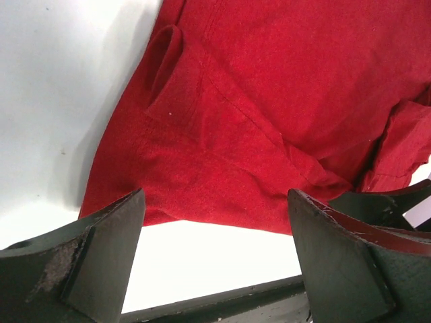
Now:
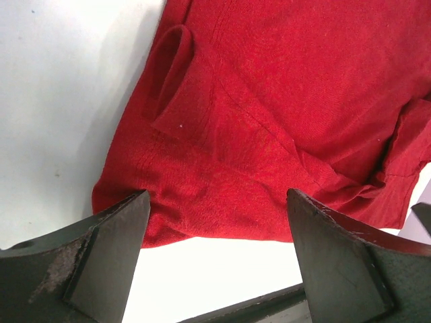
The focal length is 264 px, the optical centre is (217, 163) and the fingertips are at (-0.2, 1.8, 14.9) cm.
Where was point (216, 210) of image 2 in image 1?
[206, 197]
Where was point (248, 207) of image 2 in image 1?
[236, 195]
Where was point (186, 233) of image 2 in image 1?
[175, 217]
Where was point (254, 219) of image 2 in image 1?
[243, 207]
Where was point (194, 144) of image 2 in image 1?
[182, 131]
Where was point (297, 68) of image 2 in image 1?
[285, 67]
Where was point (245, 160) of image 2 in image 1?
[232, 149]
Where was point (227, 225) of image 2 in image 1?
[216, 211]
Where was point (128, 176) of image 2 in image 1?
[121, 161]
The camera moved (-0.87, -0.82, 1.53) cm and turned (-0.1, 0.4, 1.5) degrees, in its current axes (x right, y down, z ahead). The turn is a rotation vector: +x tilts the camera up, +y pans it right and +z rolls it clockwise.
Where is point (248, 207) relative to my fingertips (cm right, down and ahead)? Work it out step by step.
Same point in image 1: (236, 195)
Lens distortion: small
Without the rotation = (236, 195) rotated by (0.1, -0.4, -1.5) degrees = (235, 194)
Disparity in x = 235 - 248 = -13 px
Pixels from centre = 235 - 217 = 18 px
Depth = (focal length * move right - pixels from centre * move ahead) / disparity = (264 * (-0.87) - 18 * 1.53) / (-13) = (-229.68 - 27.54) / (-13) = -257.22 / (-13) = 19.8 cm
Right of the camera = (x - centre x) * depth / focal length = (248 - 217) * 19.8 / 264 = 2.3 cm
Down from the camera = (y - centre y) * depth / focal length = (207 - 163) * 19.8 / 264 = 3.3 cm
Offset = (right, down, depth) - fingertips = (2.3, 3.3, 19.8) - (-0.2, 1.8, 14.9) = (2.5, 1.5, 4.9) cm
Between the fingers? no
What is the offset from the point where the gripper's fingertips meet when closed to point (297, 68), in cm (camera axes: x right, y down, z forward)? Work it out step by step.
Same point in image 1: (285, 67)
Lens distortion: small, but the shift is too small to rely on once the turn is undone
Depth: about 18.7 cm
Right of the camera = (x - centre x) * depth / focal length = (297 - 217) * 18.7 / 264 = 5.7 cm
Down from the camera = (y - centre y) * depth / focal length = (68 - 163) * 18.7 / 264 = -6.7 cm
Offset = (right, down, depth) - fingertips = (5.7, -6.7, 18.7) - (-0.2, 1.8, 14.9) = (5.9, -8.5, 3.8) cm
Between the fingers? no
